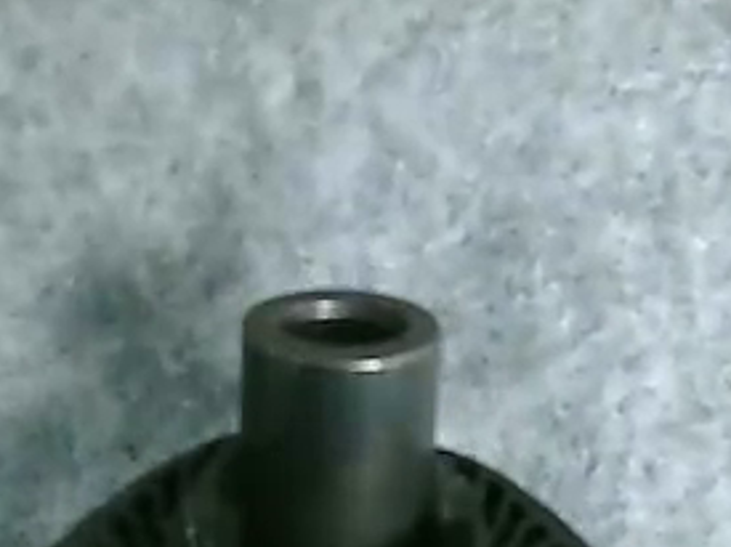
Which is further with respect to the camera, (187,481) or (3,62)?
(3,62)

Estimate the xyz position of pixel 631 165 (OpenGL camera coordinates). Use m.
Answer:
(0.034, 0.014, -0.153)

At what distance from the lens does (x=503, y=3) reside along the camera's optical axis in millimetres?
157

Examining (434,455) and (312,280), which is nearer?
(434,455)

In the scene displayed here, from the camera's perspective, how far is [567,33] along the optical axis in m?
0.16

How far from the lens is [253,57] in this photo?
15.4cm

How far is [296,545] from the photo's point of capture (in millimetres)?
109

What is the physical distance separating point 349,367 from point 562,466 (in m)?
0.05

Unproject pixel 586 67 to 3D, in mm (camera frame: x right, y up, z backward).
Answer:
(29, 27, -156)

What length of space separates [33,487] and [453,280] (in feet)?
0.18

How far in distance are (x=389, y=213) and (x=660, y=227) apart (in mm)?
35

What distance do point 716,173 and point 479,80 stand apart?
3.3 centimetres

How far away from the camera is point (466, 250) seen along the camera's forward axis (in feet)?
0.49

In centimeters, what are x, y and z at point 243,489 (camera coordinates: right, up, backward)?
(-1.1, -2.0, -11.3)

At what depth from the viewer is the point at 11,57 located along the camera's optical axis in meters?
0.15

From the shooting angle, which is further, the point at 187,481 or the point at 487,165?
the point at 487,165

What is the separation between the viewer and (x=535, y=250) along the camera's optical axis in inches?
5.92

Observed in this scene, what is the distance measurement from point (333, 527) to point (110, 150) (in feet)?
0.21

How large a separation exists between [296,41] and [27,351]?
51 millimetres

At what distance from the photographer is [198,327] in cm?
14.6

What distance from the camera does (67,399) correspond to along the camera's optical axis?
5.66 inches
